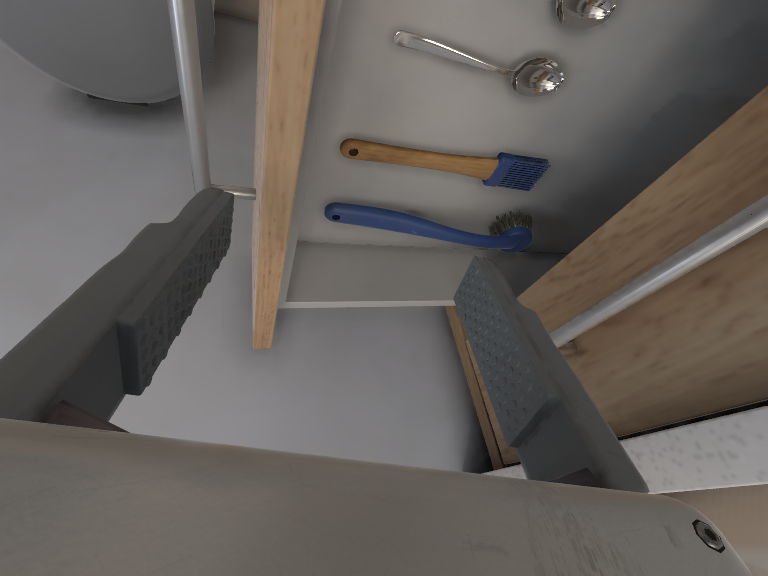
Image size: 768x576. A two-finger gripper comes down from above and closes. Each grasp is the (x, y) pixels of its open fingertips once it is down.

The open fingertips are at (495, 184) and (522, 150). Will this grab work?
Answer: No

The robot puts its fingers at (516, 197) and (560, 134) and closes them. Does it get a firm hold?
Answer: No

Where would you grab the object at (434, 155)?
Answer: [[440, 175], [459, 141]]

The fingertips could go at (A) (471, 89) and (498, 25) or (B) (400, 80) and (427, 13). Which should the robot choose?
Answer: A

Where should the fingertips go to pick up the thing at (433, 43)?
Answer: [[464, 77], [482, 35]]

